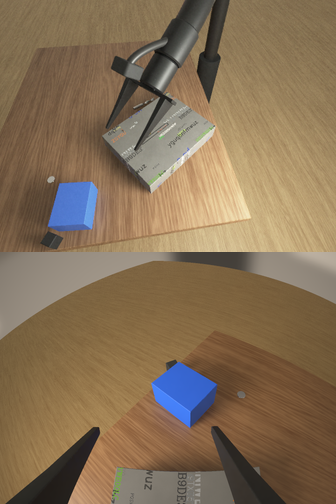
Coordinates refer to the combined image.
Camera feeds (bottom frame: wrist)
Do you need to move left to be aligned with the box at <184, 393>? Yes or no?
no
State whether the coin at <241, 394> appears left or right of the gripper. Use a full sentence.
The side of the gripper that the coin at <241, 394> is on is the right.
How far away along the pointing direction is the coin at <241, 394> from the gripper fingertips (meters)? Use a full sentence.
Depth-wise, along the approach, the coin at <241, 394> lies in front of the fingers by 0.210 m.
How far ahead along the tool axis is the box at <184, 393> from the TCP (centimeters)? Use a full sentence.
The along-axis distance from the fingertips to the box at <184, 393> works out to 16.4 cm.
